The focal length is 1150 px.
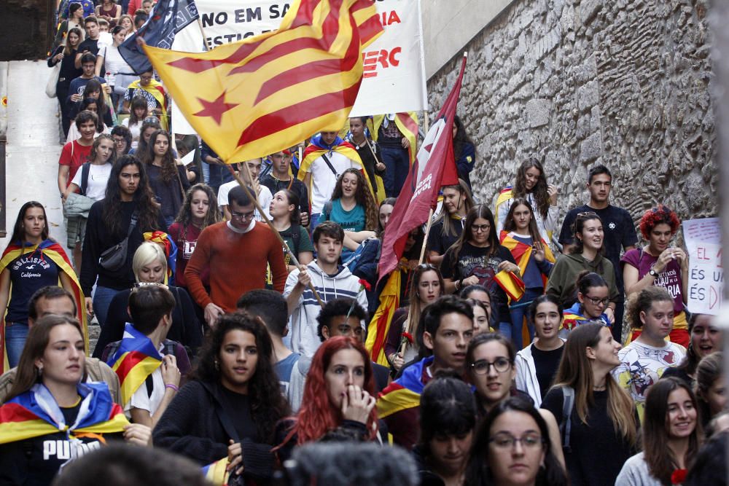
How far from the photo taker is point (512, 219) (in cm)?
1024

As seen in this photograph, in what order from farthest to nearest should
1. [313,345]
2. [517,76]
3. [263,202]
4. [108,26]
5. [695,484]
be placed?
[108,26], [517,76], [263,202], [313,345], [695,484]

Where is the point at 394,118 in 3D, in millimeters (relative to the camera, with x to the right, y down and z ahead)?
(383, -1617, 14898)

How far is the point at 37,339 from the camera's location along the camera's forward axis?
5301 mm

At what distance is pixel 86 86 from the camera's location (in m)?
16.9

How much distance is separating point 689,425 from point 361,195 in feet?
22.8

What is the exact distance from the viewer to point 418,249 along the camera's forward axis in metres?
10.0

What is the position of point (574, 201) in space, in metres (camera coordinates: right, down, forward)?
(2.46, -0.49, 13.45)

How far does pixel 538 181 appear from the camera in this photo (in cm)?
1132

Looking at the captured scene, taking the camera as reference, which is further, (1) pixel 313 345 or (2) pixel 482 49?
(2) pixel 482 49

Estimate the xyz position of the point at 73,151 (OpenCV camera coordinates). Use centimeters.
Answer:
(-347, -109, 1369)

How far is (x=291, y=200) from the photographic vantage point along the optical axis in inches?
411

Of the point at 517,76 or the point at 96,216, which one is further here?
the point at 517,76

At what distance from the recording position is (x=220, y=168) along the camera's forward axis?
49.5 ft

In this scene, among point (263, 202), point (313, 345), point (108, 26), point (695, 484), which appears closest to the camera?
point (695, 484)

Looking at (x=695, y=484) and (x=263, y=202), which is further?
(x=263, y=202)

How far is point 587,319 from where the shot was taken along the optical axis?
8.54m

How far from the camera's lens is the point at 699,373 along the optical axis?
5863mm

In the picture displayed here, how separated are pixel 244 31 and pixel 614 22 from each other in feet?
13.1

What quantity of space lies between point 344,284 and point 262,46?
6.64 ft

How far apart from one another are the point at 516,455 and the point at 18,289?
211 inches

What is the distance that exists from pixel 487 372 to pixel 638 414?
146 cm

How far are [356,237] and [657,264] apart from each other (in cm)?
348
